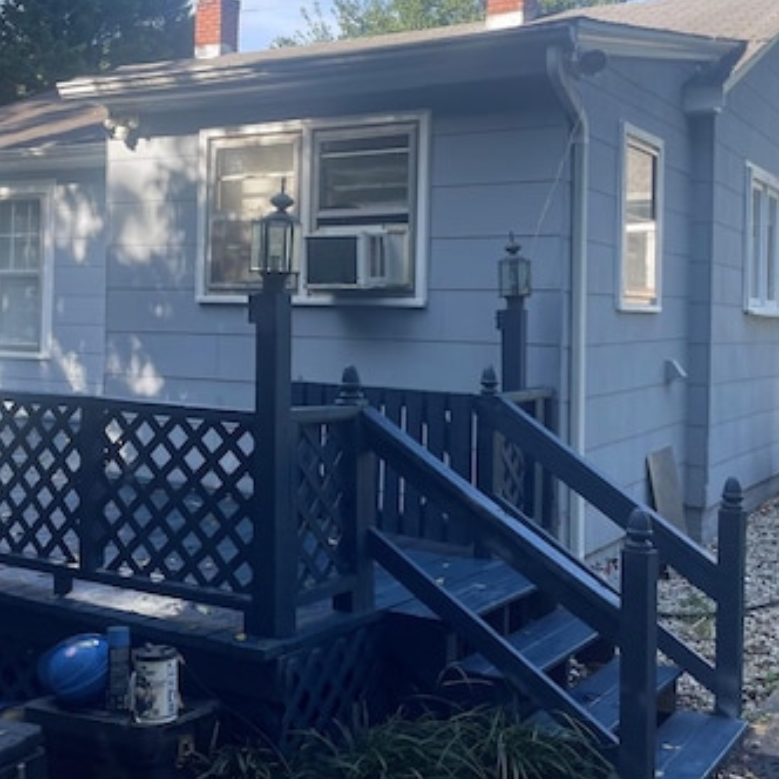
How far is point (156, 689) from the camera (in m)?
3.71
